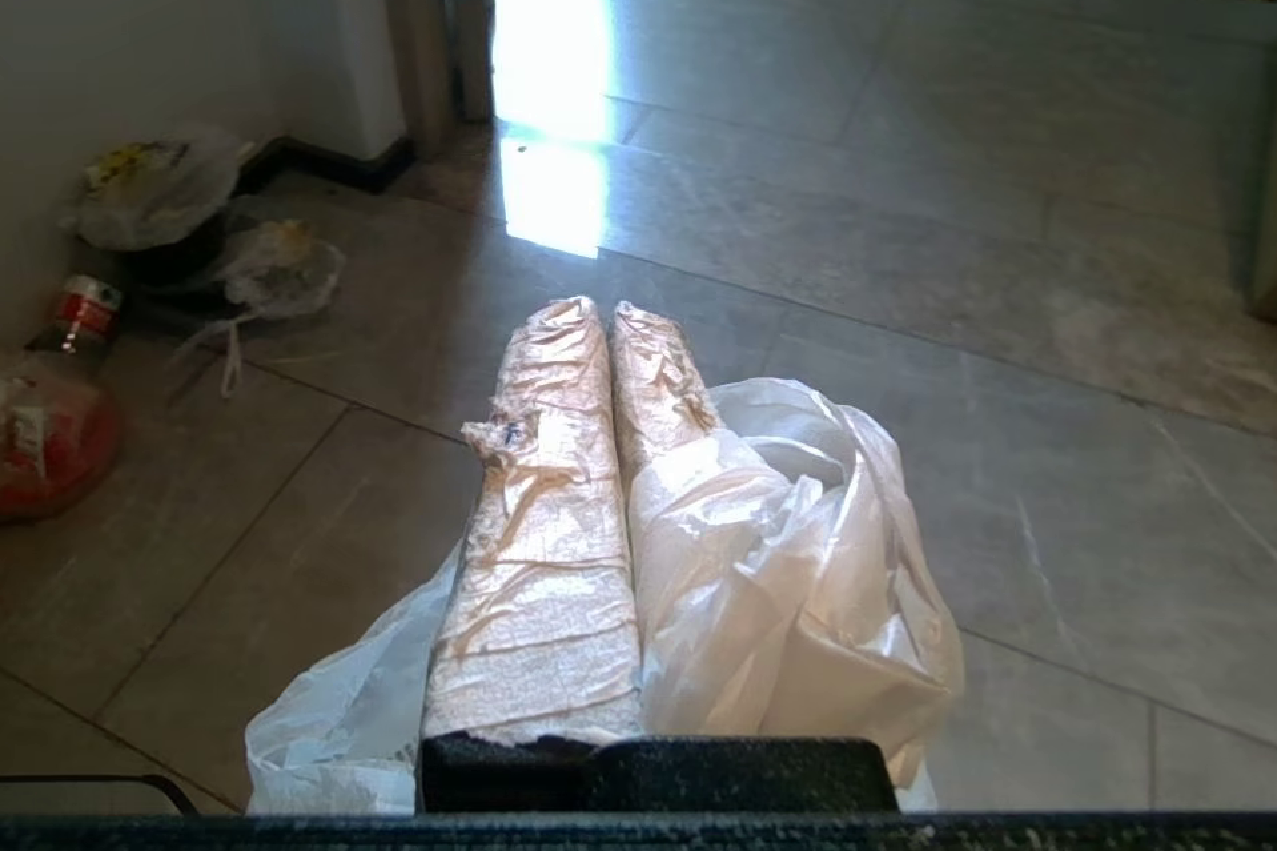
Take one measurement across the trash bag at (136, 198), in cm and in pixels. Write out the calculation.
True size ≈ 21.4 cm
Endpoints: (60, 223), (237, 165)
Apparent size = sqrt((237 - 60)^2 + (223 - 165)^2) = 186 px
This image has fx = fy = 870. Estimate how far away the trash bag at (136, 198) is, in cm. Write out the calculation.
Distance from the camera = focal length * true size / apparent size = 870 * 21.4 / 186 = 100.1 cm
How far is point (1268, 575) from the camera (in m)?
0.816
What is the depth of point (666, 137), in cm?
138.2
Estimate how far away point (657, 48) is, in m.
1.589
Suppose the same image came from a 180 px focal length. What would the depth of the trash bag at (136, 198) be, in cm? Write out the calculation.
Distance from the camera = focal length * true size / apparent size = 180 * 21.4 / 186 = 20.7 cm
